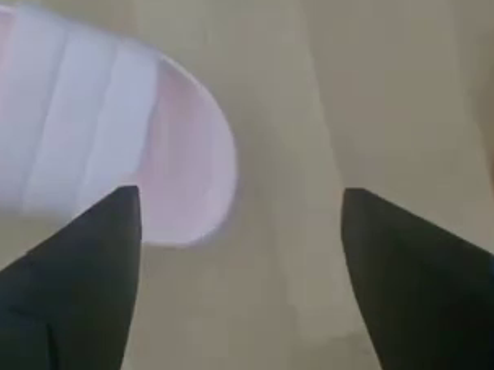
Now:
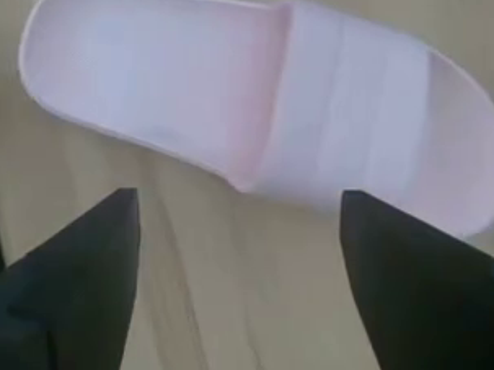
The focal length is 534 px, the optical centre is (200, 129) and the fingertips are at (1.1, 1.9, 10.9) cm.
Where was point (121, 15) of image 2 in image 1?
out of view
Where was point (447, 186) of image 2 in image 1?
[174, 194]
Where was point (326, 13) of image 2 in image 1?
[54, 22]
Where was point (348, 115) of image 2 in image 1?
[64, 126]
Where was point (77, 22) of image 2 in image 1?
out of view
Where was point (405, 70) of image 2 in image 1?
[129, 82]
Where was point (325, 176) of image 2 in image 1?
[38, 186]
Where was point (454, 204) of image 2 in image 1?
[178, 212]
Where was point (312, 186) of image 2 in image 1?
[25, 196]
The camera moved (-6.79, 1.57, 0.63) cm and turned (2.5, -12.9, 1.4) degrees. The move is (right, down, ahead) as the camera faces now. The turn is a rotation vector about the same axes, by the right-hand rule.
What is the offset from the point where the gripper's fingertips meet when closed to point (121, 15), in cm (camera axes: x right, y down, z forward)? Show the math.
Match in image 1: out of view, so can't triangulate
Estimated depth ≈ 26.8 cm
Right of the camera = (x - centre x) * depth / focal length = (121 - 200) * 26.8 / 534 = -4.0 cm
Down from the camera = (y - centre y) * depth / focal length = (15 - 129) * 26.8 / 534 = -5.7 cm
Offset = (right, down, depth) - fingertips = (-4.0, -5.7, 26.8) - (1.1, 1.9, 10.9) = (-5.1, -7.6, 15.9) cm
Between the fingers? no
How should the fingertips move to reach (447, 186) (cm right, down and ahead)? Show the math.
Match in image 1: (174, 194)
Lens distortion: small
Corrected for the turn = (174, 194) rotated by (-2.5, 12.9, -1.4) degrees = (297, 218)
Disparity in x = 297 - 447 = -150 px
Pixels from centre = 297 - 200 = 97 px
Depth = (focal length * move right - pixels from centre * move ahead) / disparity = (534 * (-6.79) - 97 * 0.63) / (-150) = (-3625.86 - 61.11) / (-150) = -3686.97 / (-150) = 24.6 cm
Right of the camera = (x - centre x) * depth / focal length = (447 - 200) * 24.6 / 534 = 11.4 cm
Down from the camera = (y - centre y) * depth / focal length = (186 - 129) * 24.6 / 534 = 2.6 cm
Offset = (right, down, depth) - fingertips = (11.4, 2.6, 24.6) - (1.1, 1.9, 10.9) = (10.3, 0.7, 13.7) cm
Between the fingers? no
